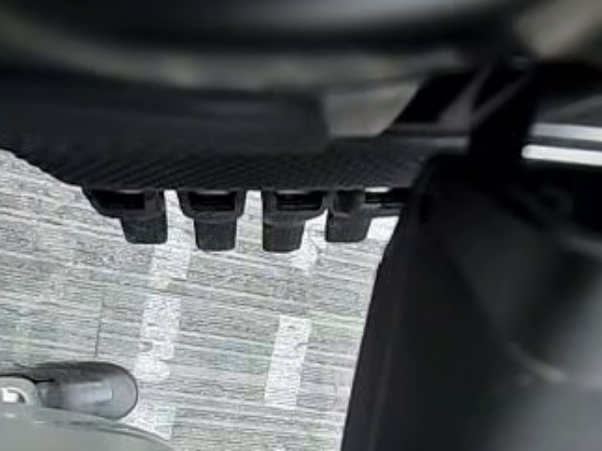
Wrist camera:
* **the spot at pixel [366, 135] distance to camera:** 0.07 m
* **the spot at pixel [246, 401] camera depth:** 0.64 m
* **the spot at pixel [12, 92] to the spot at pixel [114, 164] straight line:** 0.02 m
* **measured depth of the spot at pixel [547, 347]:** 0.05 m
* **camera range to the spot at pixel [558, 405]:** 0.05 m
